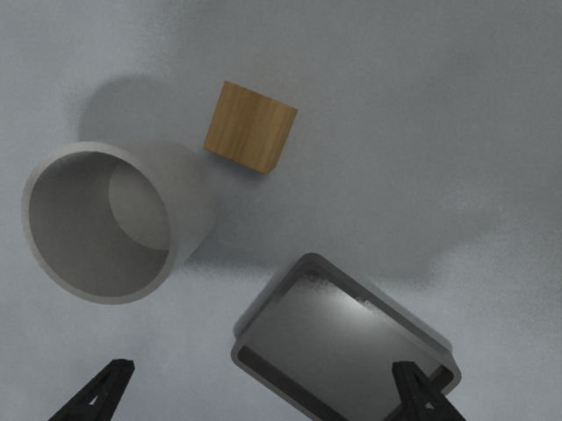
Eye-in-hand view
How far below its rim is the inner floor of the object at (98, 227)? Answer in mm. 43
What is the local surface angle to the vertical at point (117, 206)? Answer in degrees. 90
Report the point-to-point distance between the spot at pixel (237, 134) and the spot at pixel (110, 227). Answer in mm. 74
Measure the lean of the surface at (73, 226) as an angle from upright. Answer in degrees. 1
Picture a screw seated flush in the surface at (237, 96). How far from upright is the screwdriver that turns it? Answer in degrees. 0
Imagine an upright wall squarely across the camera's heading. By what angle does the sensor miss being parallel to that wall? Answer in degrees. 74
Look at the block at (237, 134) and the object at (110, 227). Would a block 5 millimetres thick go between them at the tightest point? yes
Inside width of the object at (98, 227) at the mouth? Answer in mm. 48
